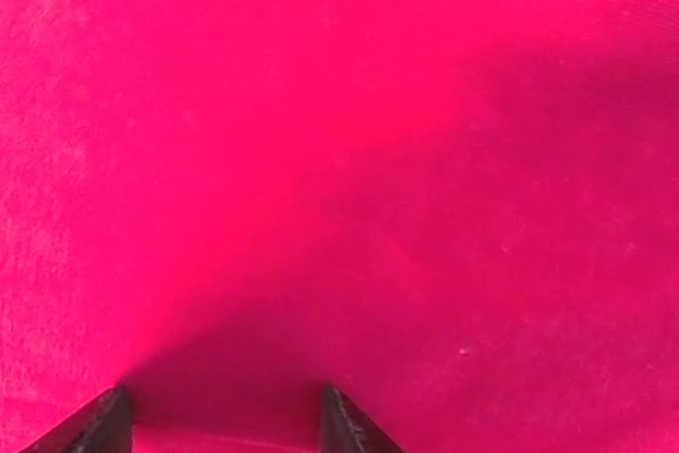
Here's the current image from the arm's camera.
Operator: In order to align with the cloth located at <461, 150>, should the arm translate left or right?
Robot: Right, that's it.
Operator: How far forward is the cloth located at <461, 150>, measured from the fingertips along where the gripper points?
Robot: Around 2.4 cm to go.
